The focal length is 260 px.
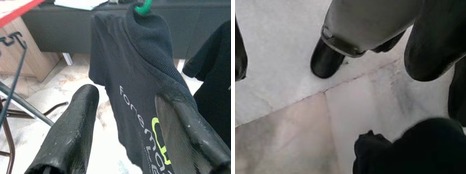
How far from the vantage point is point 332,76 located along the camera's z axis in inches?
23.66

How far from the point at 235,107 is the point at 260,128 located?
75 mm

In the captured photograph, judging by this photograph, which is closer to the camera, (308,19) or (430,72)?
(430,72)

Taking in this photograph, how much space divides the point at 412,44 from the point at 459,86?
1.816 ft

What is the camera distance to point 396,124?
605 mm

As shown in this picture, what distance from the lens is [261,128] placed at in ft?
1.902

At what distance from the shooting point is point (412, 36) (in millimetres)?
99

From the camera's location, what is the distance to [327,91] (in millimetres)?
598

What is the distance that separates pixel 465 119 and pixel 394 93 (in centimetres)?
16.3

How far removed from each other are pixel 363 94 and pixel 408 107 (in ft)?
0.349

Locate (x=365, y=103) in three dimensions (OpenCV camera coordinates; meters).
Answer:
(0.033, 0.038, 0.604)

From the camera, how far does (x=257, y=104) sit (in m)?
0.582

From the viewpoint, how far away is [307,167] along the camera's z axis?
583mm

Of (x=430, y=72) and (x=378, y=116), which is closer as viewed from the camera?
(x=430, y=72)

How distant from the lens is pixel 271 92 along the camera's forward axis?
58.7cm

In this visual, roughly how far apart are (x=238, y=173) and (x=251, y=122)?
11.8cm

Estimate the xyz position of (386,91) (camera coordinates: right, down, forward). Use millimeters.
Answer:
(80, 11, 610)

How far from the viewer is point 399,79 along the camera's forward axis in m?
0.614

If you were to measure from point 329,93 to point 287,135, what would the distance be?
5.31 inches

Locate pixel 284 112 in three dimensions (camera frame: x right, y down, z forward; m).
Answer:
(-0.152, 0.059, 0.587)
